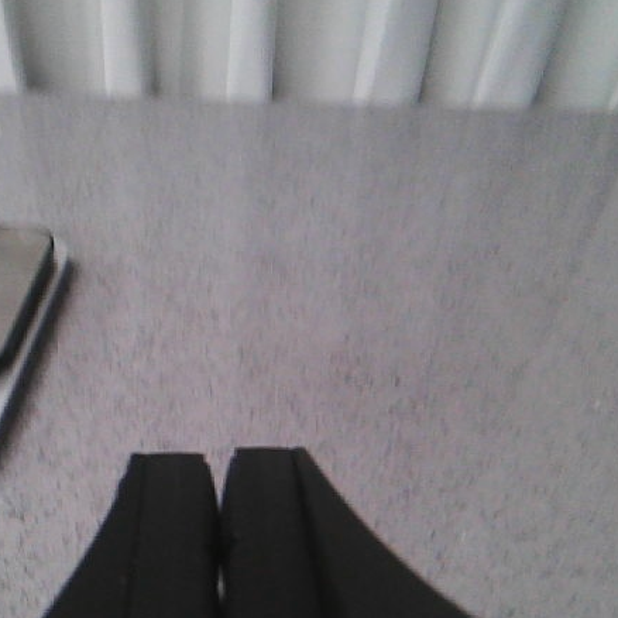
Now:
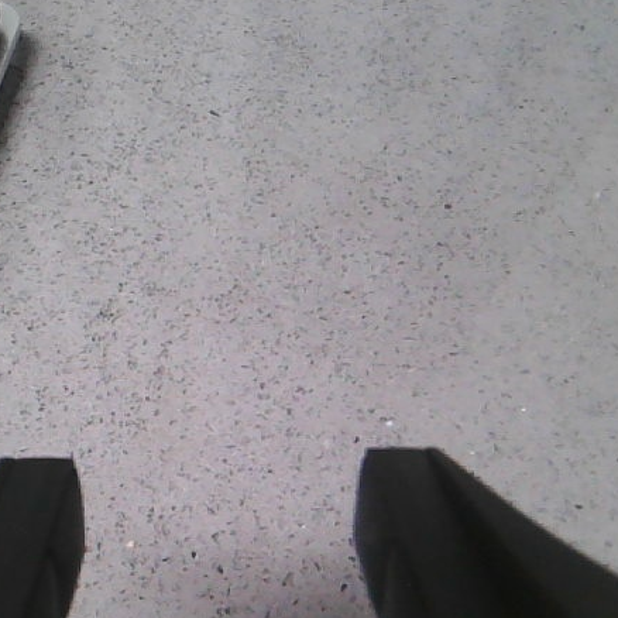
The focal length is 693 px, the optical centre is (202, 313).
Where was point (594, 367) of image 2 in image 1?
[520, 501]
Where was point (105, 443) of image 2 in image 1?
hidden
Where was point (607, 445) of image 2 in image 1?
[534, 561]
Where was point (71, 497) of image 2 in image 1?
on the gripper
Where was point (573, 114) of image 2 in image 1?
[493, 310]
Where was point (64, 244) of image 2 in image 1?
[98, 412]
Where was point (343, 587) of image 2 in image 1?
out of view
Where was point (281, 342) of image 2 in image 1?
hidden
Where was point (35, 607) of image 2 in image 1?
on the gripper
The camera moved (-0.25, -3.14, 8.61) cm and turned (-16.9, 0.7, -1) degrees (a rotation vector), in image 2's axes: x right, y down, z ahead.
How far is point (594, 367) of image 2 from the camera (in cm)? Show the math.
In image 1: (520, 501)
Lens distortion: small
Without the rotation = (520, 501) rotated by (16.9, -0.7, 1) degrees = (497, 297)
Parallax in x = 497 - 594 = -97 px
Pixels from centre = 497 - 202 = 295 px
Depth = (focal length * move right - pixels from centre * move ahead) / parallax = (693 * (-0.25) - 295 * 8.61) / (-97) = (-173.25 - 2539.95) / (-97) = -2713.2 / (-97) = 28.0 cm
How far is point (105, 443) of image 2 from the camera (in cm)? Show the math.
In image 1: hidden, so can't triangulate
Estimated depth: about 26.1 cm
